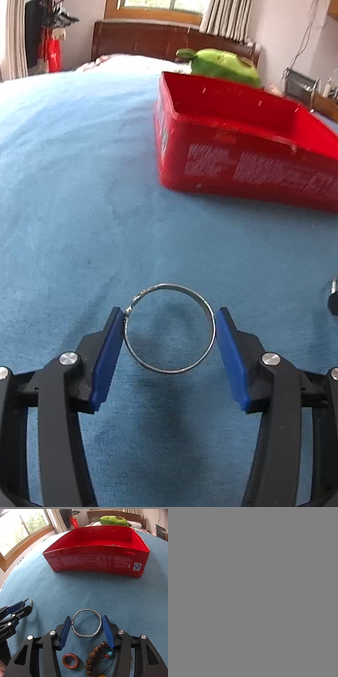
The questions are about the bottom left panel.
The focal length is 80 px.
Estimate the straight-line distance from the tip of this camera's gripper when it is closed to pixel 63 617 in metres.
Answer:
0.043

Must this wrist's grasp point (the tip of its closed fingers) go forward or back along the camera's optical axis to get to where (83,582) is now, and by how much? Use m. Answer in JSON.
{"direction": "forward", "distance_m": 0.041}

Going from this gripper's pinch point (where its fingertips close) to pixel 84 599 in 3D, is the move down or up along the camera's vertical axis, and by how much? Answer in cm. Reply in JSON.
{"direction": "up", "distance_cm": 3.2}

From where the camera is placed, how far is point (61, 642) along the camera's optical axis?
0.219 feet

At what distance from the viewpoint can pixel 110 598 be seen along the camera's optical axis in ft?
0.443

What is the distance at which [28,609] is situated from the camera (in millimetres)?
138

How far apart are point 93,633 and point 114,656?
0.167ft

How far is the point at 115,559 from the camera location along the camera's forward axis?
0.424 feet

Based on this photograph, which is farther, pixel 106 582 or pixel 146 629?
pixel 106 582

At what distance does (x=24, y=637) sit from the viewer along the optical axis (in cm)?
12.7

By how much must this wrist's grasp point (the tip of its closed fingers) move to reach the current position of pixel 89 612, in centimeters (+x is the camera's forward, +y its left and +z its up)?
(0.2, -0.5, 1.0)

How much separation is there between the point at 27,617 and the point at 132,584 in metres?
0.249

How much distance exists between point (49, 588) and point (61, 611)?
0.238ft

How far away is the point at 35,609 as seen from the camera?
161 millimetres

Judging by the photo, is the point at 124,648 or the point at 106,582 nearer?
the point at 124,648

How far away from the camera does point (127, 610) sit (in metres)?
0.116

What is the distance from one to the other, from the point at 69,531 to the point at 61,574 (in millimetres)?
209

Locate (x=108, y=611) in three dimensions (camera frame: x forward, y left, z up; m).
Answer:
(0.123, -0.040, -0.031)

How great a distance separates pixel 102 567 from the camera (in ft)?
0.513

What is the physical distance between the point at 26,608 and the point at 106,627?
0.157m

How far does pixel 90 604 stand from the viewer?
13.7 cm

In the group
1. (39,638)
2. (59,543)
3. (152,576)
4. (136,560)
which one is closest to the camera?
(39,638)

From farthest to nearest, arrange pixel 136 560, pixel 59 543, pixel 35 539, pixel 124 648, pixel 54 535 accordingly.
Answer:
1. pixel 54 535
2. pixel 35 539
3. pixel 59 543
4. pixel 136 560
5. pixel 124 648

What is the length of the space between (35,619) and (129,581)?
219 mm

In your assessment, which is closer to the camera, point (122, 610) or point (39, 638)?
point (39, 638)

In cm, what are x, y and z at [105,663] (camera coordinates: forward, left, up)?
(8.0, -3.1, -10.4)

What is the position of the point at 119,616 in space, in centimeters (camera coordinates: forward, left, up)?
(11.4, -5.7, -3.7)
